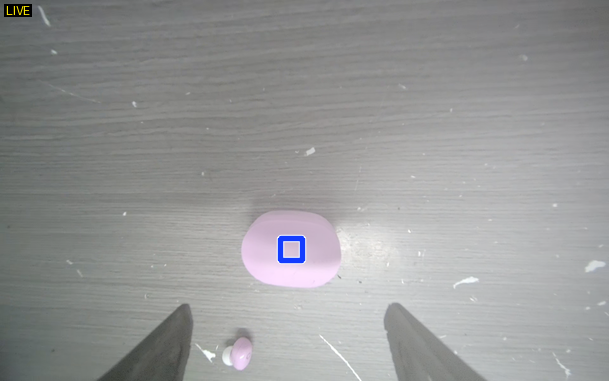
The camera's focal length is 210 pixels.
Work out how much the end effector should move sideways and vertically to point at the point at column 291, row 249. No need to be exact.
1mm right and 7mm up

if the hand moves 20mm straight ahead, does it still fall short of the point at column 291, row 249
yes

